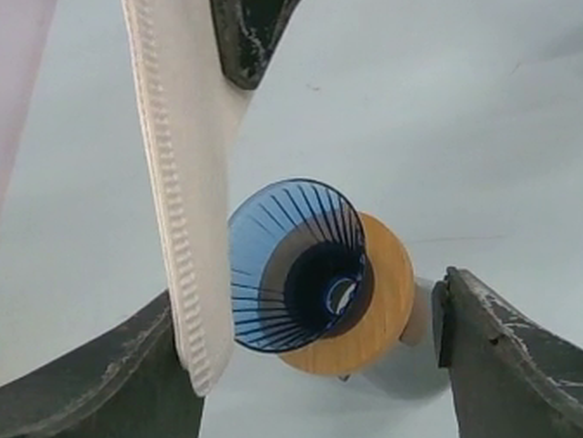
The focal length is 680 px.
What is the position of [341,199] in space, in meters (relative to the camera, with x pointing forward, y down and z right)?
(0.358, -0.010, 0.027)

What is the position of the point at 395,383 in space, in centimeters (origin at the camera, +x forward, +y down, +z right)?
(50.7, 12.3, 7.9)

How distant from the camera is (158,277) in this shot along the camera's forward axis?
671mm

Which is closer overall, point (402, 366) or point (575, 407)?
point (575, 407)

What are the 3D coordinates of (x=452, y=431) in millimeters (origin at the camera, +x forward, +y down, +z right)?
(475, 151, 114)

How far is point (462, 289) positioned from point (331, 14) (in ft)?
1.925

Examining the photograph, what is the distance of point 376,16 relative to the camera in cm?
64.5

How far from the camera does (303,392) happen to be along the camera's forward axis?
1.793 feet

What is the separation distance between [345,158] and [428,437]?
0.249 m

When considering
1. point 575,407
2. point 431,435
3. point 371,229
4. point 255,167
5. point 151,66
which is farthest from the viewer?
point 255,167

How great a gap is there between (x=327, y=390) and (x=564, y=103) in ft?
0.962

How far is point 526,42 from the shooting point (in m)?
0.551

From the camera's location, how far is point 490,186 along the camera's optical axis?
524 mm

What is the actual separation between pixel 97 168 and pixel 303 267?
0.431 metres

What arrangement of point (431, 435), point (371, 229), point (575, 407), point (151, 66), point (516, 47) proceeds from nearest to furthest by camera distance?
point (575, 407) < point (151, 66) < point (371, 229) < point (431, 435) < point (516, 47)

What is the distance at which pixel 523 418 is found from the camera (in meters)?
0.088

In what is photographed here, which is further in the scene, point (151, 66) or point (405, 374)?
point (405, 374)

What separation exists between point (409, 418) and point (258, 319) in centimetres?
17.8

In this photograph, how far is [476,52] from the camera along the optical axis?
57.3cm

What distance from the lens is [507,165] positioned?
20.59 inches

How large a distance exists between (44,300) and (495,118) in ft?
1.659

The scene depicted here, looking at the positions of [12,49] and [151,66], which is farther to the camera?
[12,49]

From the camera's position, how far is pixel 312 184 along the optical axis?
370mm
